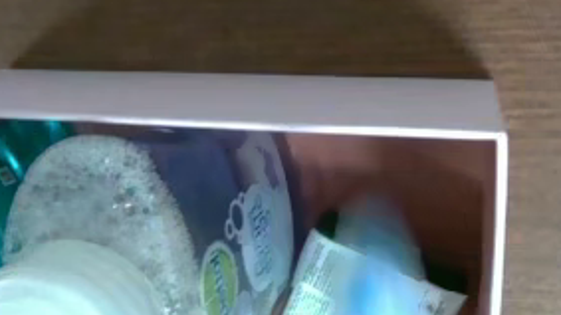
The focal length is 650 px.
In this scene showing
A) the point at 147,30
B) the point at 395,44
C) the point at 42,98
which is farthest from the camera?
the point at 147,30

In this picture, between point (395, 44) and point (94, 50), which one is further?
point (94, 50)

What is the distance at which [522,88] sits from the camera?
21.3 centimetres

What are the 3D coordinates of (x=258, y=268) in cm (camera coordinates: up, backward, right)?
(-3.2, -18.8, -0.6)

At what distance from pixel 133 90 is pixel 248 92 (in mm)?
36

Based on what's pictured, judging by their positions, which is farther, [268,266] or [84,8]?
[84,8]

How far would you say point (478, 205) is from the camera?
22.4 cm

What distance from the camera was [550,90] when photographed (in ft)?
0.692

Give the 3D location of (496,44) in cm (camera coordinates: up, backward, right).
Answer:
(3.8, -21.2, 7.3)

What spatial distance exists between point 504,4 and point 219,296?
13.2 cm

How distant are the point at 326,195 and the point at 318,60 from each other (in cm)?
5.0

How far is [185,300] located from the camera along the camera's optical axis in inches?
5.86

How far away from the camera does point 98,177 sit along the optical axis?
0.489 ft

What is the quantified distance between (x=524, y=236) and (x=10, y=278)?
17.0 cm

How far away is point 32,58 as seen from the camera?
0.263m

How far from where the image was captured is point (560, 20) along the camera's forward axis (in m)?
0.205

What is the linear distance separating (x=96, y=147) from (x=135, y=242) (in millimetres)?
25

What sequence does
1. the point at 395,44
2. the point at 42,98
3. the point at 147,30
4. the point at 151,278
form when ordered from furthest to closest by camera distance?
the point at 147,30 > the point at 395,44 > the point at 42,98 > the point at 151,278

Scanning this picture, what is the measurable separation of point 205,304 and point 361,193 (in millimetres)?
96

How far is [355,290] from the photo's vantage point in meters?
0.209

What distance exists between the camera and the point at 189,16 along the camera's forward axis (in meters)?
0.240

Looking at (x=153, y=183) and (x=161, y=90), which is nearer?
(x=153, y=183)

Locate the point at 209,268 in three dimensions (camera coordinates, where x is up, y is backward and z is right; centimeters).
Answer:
(-2.7, -15.9, -1.7)
